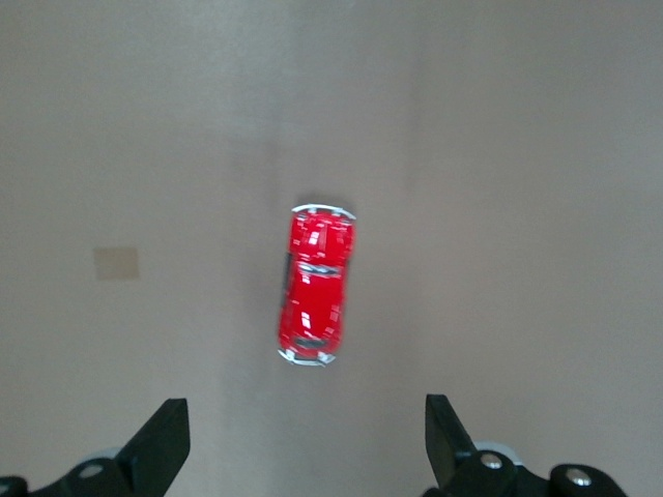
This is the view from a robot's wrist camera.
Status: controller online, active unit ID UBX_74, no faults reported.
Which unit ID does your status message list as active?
The active unit ID is UBX_74.
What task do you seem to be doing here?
I seem to be getting ready to pick up the red toy car, though the photo alone can't confirm it.
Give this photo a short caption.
A red toy car sits between the open fingers of a robot gripper.
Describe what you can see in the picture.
A red toy car with silver bumpers is on a plain greyish surface with a small tan square to its left, and two black gripper fingers show at the bottom edge.
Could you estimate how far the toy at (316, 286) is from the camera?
270 mm
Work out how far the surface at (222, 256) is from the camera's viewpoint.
288 mm
